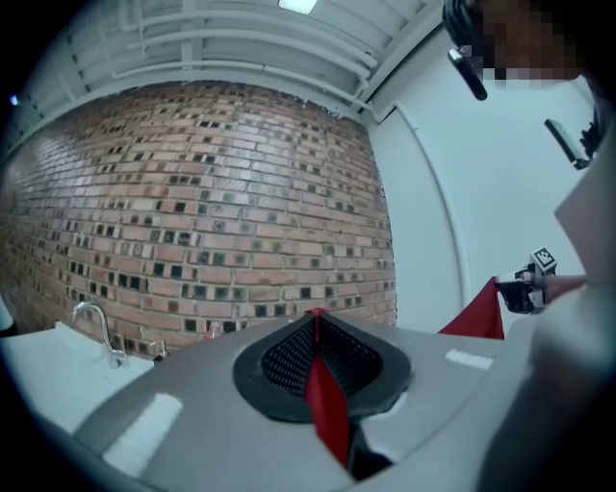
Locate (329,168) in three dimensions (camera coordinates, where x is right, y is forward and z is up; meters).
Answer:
(0.102, 0.760, 0.423)

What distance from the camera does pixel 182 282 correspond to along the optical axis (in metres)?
0.40

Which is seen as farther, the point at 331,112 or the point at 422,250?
the point at 331,112

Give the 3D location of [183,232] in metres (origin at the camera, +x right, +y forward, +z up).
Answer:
(-0.467, 0.429, 0.042)

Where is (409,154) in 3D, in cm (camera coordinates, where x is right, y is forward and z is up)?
(60.5, 71.2, 55.3)

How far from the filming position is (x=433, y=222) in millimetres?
600

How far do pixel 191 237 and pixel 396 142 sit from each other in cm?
127.4

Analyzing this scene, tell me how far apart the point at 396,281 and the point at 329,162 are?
31.62 inches

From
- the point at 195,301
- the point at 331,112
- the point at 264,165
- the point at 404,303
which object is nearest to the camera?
the point at 195,301

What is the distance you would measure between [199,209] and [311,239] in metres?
0.47

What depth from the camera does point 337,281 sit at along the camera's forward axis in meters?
0.64

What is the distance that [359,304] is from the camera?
0.66 meters

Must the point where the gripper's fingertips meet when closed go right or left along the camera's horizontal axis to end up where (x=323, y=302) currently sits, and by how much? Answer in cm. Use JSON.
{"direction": "right", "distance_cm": 4.5}

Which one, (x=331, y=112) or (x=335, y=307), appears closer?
(x=335, y=307)

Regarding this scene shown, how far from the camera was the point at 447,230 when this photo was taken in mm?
533

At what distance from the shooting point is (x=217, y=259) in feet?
1.52

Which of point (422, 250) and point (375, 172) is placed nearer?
point (422, 250)

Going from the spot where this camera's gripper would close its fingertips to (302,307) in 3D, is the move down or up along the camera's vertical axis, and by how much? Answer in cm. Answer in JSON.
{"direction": "down", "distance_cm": 20.1}

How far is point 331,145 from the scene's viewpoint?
81.3cm

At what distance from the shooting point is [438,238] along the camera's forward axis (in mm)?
572

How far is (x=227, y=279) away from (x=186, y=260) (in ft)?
0.54

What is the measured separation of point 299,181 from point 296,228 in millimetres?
242

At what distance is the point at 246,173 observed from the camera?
0.57 metres

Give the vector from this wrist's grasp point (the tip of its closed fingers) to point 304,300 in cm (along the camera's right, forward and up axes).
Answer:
(-3.5, 45.1, -17.6)

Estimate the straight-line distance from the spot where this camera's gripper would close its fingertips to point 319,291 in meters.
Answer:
0.51

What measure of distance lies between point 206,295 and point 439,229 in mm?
1026

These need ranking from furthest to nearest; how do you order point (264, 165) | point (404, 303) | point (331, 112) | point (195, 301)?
1. point (331, 112)
2. point (404, 303)
3. point (264, 165)
4. point (195, 301)
